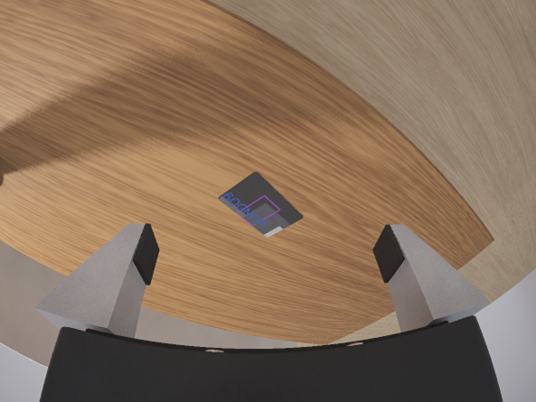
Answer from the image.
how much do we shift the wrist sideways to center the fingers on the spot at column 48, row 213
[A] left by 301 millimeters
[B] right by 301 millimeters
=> [A] left by 301 millimeters
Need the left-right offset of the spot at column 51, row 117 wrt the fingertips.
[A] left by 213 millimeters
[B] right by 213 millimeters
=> [A] left by 213 millimeters
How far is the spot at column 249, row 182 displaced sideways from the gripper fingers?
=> Left by 8 millimeters
